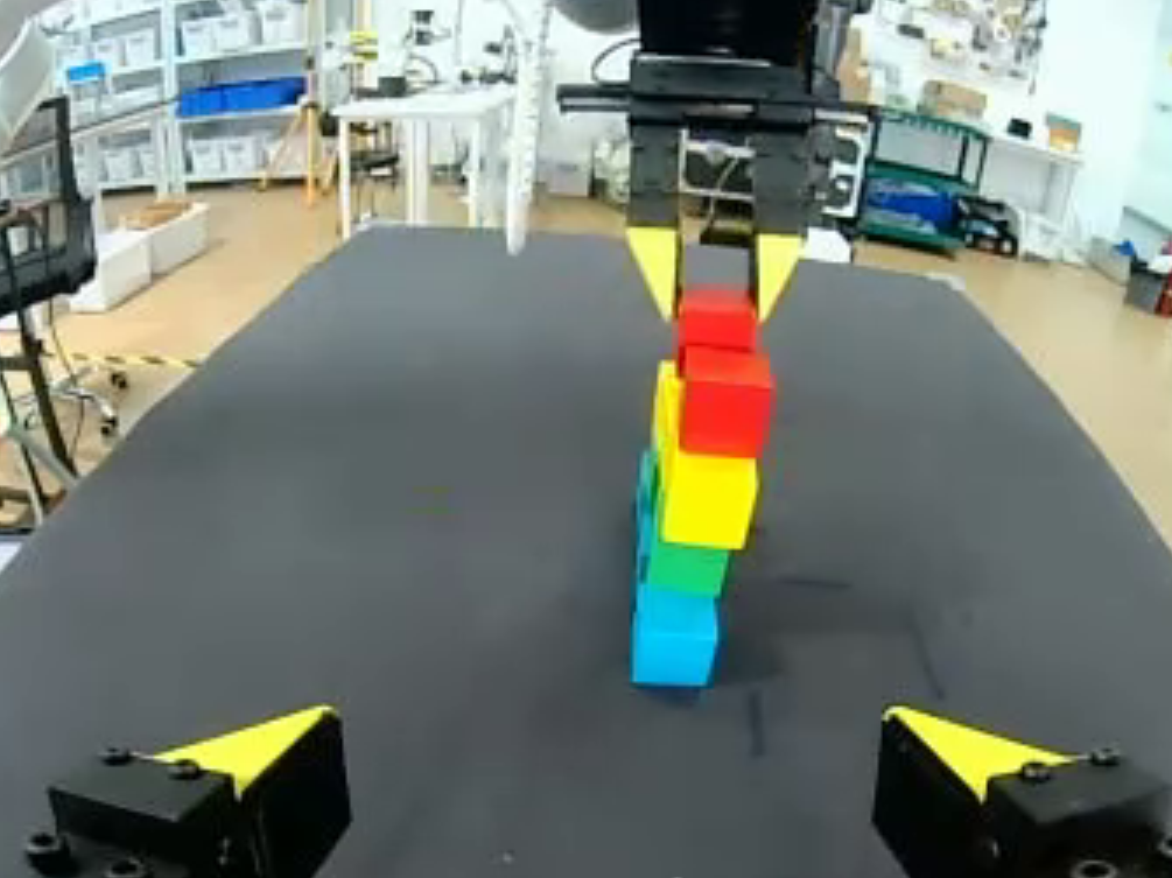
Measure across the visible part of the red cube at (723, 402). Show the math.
True size ≈ 3.1 cm
Endpoints: (683, 402), (771, 402)
Size in pixels = 771 - 683 = 88 px
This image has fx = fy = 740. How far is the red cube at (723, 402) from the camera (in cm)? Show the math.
Distance from the camera = focal length * true size / size in pixels = 740 * 3.1 / 88 = 26.1 cm
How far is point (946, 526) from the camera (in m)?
0.396
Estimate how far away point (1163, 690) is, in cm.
28.9
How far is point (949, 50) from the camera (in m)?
3.855
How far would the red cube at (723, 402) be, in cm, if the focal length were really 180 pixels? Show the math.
Distance from the camera = focal length * true size / size in pixels = 180 * 3.1 / 88 = 6.3 cm
